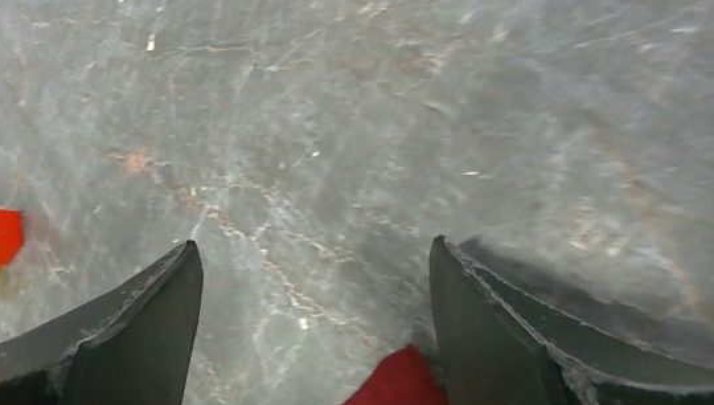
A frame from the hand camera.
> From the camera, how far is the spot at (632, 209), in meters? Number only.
0.129
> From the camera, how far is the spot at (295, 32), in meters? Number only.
0.204
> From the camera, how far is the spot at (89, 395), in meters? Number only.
0.076
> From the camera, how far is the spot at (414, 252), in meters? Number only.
0.162
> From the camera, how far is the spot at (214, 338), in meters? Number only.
0.210
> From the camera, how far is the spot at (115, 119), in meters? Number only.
0.277
